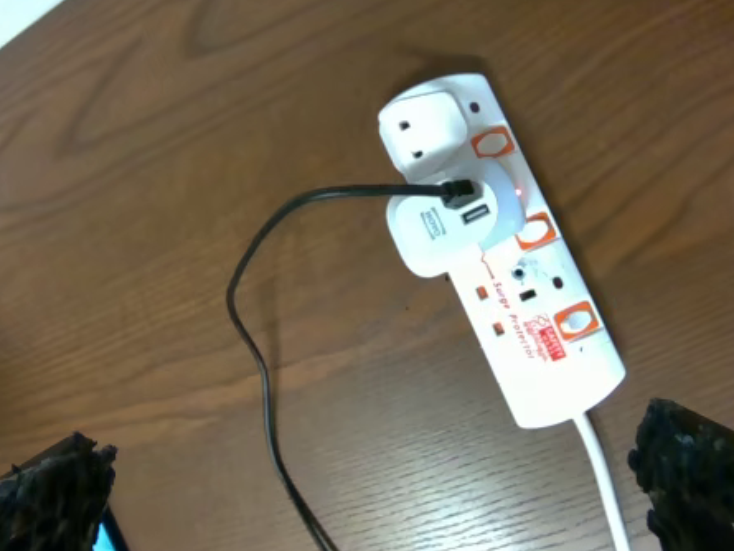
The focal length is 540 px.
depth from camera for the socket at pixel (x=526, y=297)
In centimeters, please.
29.9 cm.
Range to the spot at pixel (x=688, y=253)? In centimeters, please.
30.0 cm.
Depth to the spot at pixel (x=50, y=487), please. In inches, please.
3.2 in.
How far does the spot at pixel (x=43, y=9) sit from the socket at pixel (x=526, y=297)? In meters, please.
0.429 m.
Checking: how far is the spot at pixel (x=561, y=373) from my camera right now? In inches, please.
11.6 in.
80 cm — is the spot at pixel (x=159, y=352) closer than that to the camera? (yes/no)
Yes.
